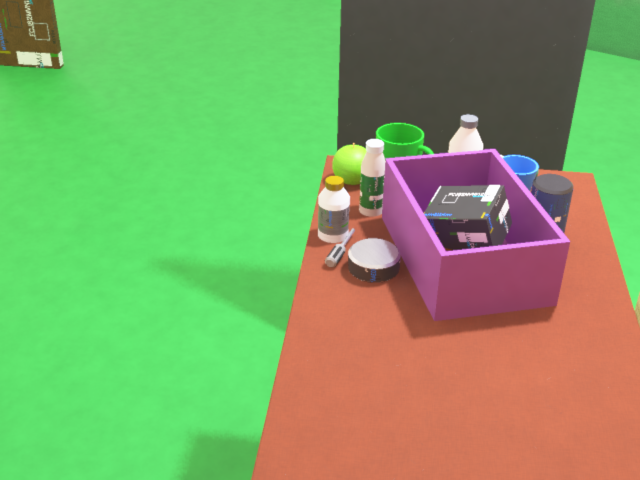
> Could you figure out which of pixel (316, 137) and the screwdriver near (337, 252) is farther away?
pixel (316, 137)
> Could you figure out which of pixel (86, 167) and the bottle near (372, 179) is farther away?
pixel (86, 167)
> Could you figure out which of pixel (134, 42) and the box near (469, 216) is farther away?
pixel (134, 42)
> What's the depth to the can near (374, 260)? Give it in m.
~1.38 meters
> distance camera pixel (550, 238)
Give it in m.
~1.32 meters
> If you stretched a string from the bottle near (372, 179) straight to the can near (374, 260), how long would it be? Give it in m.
~0.19 meters
